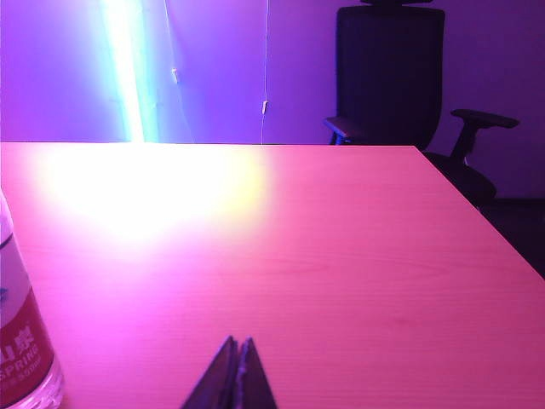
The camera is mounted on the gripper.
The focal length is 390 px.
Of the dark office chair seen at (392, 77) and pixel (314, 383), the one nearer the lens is pixel (314, 383).
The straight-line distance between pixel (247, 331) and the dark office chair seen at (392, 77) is 138.0 cm.
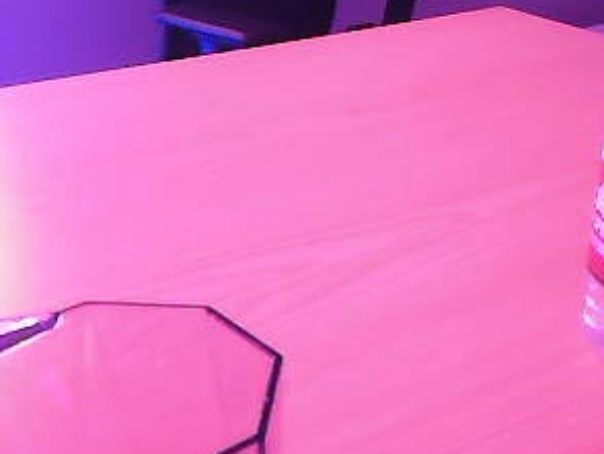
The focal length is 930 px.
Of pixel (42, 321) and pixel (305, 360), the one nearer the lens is pixel (42, 321).
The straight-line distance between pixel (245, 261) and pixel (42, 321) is 25.4 cm.
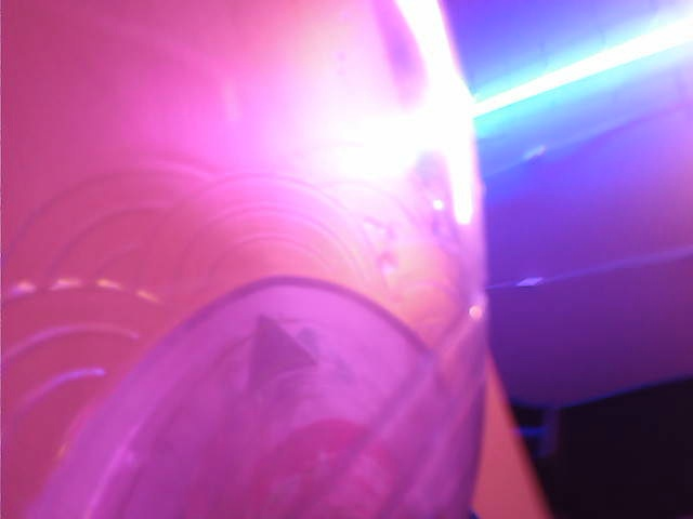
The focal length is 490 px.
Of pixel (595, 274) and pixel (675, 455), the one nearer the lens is pixel (675, 455).
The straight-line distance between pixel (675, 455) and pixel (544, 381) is 48.3 cm.
